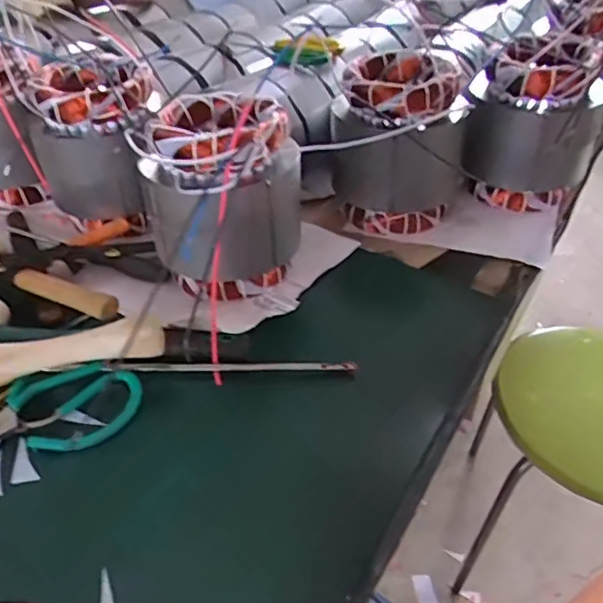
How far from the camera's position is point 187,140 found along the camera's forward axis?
1.662 feet

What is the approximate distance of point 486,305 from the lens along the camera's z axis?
627mm

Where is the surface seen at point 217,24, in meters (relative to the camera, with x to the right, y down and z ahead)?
(-0.161, -0.530, 1.086)

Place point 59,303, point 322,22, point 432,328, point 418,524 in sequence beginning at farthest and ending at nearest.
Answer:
point 418,524, point 322,22, point 432,328, point 59,303

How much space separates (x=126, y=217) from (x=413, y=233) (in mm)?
361

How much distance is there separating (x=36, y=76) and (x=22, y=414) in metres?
0.399

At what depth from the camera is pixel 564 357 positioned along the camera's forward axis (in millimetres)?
1001

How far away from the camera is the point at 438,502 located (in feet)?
4.508

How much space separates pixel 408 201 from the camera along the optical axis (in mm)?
702

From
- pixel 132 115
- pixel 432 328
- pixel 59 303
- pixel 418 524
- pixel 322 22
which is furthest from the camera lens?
pixel 418 524

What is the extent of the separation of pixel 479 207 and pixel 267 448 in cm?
46.0

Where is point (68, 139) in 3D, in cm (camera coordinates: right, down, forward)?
(-26.4, -18.4, 64.5)

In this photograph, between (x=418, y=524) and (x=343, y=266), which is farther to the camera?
(x=418, y=524)

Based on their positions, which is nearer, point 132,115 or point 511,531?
point 132,115

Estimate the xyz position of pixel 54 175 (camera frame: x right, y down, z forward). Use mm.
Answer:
(-295, -151, 677)

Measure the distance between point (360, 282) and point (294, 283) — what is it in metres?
0.132

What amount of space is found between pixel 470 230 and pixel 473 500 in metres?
0.889

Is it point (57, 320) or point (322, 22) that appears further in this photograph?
point (322, 22)

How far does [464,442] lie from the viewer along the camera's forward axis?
1367 millimetres

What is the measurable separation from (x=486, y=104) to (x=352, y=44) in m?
0.269

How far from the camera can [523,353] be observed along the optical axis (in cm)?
101.8

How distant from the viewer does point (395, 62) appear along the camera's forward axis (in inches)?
27.86

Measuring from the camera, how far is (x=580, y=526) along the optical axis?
1.096 meters
